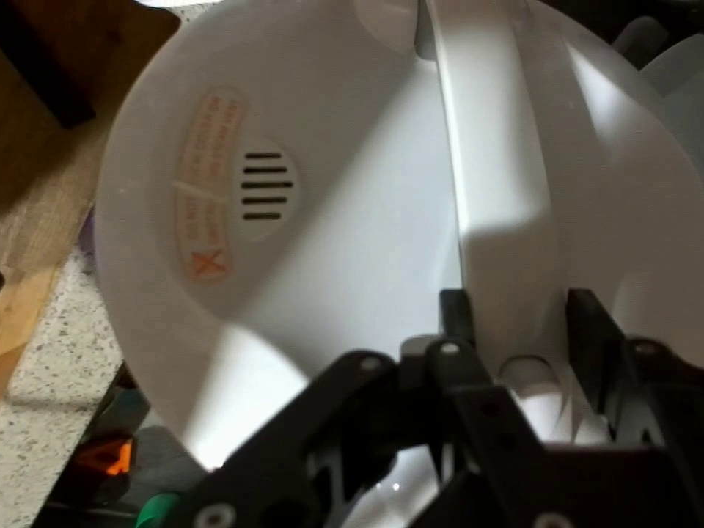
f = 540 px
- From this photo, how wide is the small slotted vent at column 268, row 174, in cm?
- approx. 2.4 centimeters
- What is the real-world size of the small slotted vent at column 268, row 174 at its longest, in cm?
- approx. 3.7 centimeters
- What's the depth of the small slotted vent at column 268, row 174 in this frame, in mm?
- approx. 212 millimeters
